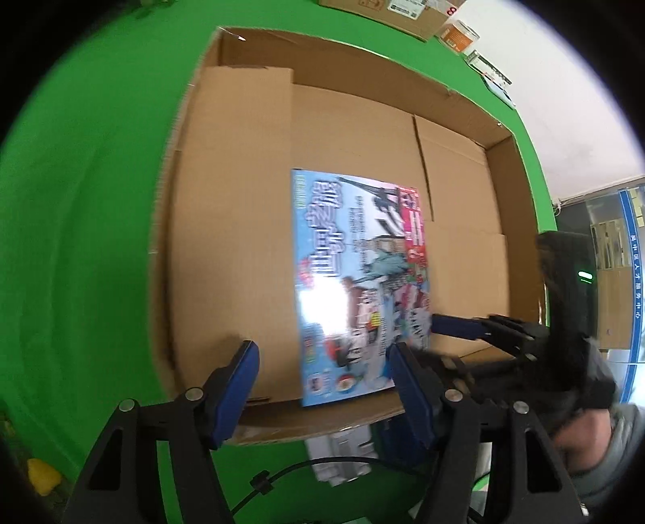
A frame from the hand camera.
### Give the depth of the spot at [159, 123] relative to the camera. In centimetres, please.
18.4 centimetres

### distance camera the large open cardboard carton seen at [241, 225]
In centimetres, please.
14.7 centimetres

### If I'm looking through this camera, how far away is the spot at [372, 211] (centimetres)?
19.9 centimetres

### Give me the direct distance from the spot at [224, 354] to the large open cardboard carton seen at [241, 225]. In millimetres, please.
80 millimetres

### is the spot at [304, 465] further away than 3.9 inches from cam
yes

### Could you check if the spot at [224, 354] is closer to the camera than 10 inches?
yes

